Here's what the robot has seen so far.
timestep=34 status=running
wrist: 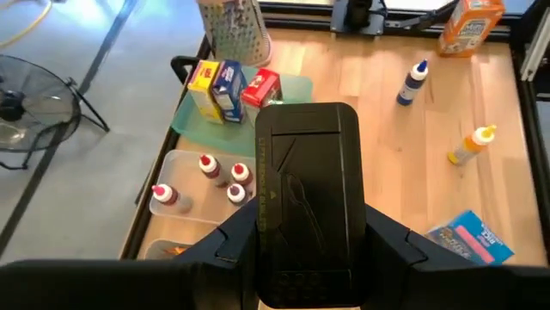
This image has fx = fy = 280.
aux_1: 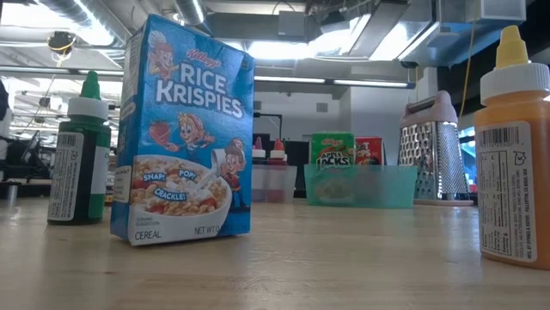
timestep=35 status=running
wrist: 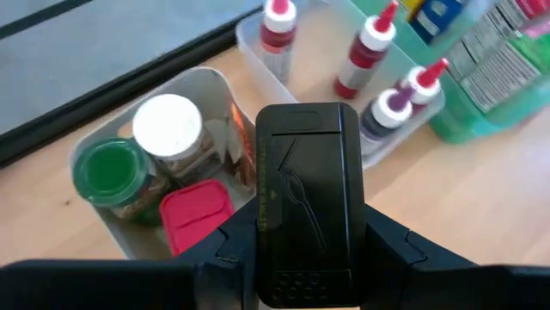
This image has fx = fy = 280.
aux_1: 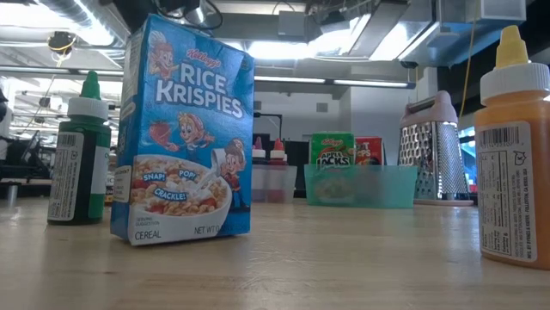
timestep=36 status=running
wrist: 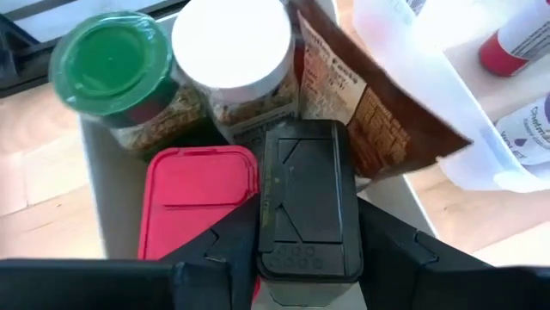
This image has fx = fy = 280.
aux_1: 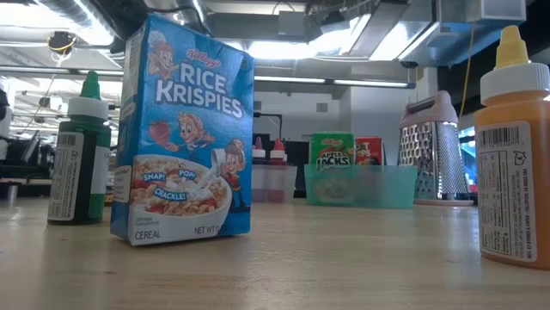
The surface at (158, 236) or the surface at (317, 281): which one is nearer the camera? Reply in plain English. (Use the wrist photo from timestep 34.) Between the surface at (158, 236) and the surface at (317, 281), the one that comes first in depth is the surface at (317, 281).
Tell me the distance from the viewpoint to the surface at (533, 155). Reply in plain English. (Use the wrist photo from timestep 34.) The surface at (533, 155) sits 53.4 centimeters from the camera.
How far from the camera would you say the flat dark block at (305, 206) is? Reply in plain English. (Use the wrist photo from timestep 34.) The flat dark block at (305, 206) has a depth from the camera of 7.9 centimeters.
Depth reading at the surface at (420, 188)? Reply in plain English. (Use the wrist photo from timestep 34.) The surface at (420, 188) sits 52.7 centimeters from the camera.
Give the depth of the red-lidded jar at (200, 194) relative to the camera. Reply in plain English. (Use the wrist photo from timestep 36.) The camera is separated from the red-lidded jar at (200, 194) by 11.1 centimeters.
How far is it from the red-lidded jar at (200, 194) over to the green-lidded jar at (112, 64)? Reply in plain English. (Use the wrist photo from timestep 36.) The actual distance between the red-lidded jar at (200, 194) and the green-lidded jar at (112, 64) is close to 5.7 centimeters.
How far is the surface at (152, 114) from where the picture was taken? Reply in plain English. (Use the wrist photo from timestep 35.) Looking through the camera, the surface at (152, 114) is about 18.5 centimeters away.
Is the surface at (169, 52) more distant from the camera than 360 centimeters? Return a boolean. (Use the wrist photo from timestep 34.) false
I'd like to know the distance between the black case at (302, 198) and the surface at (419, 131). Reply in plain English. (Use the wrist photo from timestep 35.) The straight-line distance between the black case at (302, 198) and the surface at (419, 131) is 29.7 centimeters.
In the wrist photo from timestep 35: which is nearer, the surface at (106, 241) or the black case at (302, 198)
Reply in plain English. For the surface at (106, 241) versus the black case at (302, 198), closer to the camera is the black case at (302, 198).
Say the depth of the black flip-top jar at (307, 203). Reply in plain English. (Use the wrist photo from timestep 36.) The range from the camera to the black flip-top jar at (307, 203) is 8.5 centimeters.
